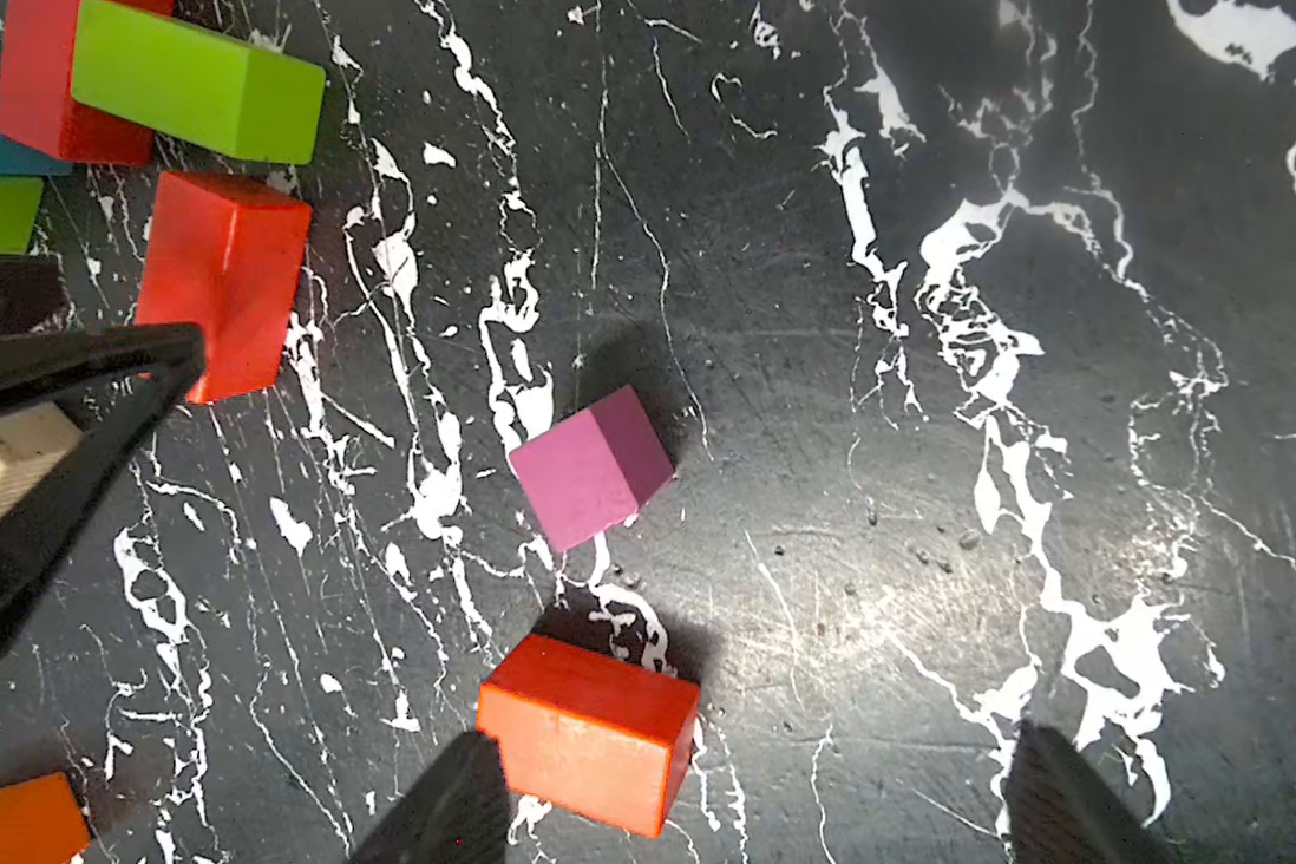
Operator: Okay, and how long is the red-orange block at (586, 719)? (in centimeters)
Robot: 6.2
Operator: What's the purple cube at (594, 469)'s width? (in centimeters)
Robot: 3.8
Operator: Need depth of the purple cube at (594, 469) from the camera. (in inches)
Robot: 8.4
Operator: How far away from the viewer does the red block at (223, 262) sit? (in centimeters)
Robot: 23.2
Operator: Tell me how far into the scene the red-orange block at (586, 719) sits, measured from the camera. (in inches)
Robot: 8.8
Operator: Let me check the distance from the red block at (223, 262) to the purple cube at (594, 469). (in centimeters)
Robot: 12.6
